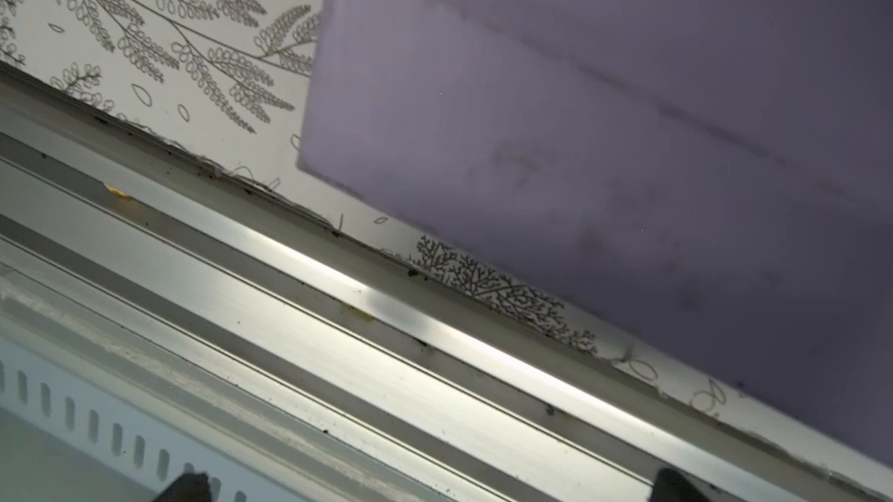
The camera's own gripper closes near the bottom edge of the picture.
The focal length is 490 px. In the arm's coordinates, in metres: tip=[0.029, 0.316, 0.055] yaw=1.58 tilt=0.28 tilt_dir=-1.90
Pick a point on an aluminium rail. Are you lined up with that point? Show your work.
Aluminium rail: pixel (321, 309)
Spot straight below the gripper: (468, 351)
Error right in the picture: about -0.046 m
Error up in the picture: about 0.003 m
Picture right, in the arm's axes = (cos(yaw), sin(yaw)) = (cos(1.58), sin(1.58)) = (-0.009, 1.000)
Picture up, in the arm's axes = (-sin(yaw), cos(yaw)) = (-1.000, -0.009)
Move = error right * picture right + error up * picture up = -0.046 * (-0.009, 1.000) + 0.003 * (-1.000, -0.009) = (-0.003, -0.046) m
New position = tip + move = (0.029, 0.316) + (-0.003, -0.046) = (0.026, 0.270) m
Length of the move = sqrt((-0.003)^2 + (-0.046)^2) = 0.046 m
Lined up (within 0.02 m)? 0.046 >= 0.02, so no
